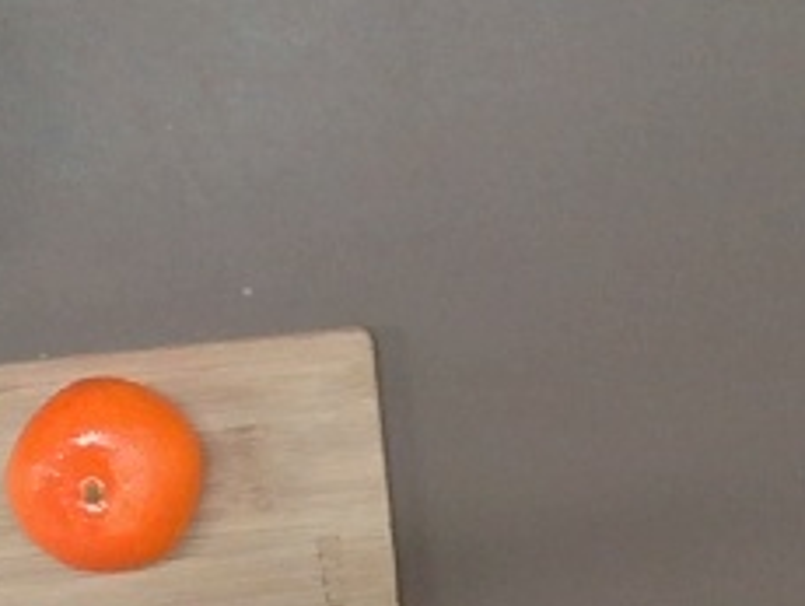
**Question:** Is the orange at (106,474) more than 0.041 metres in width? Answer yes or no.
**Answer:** yes

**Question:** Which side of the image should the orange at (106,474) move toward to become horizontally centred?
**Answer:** right

